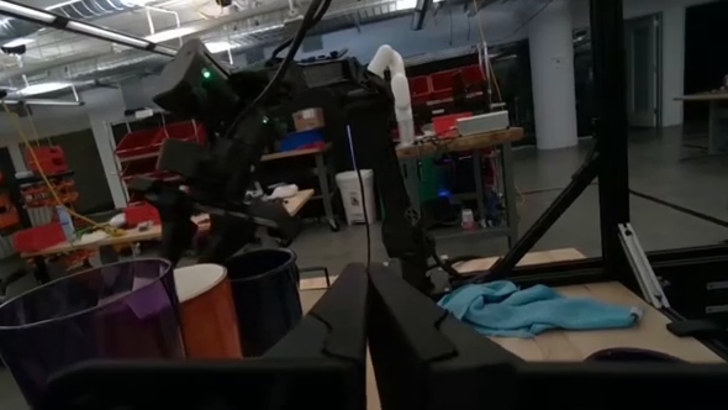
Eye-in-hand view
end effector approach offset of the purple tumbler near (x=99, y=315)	6.9 cm
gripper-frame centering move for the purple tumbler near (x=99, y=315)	12.6 cm left, 5.7 cm down
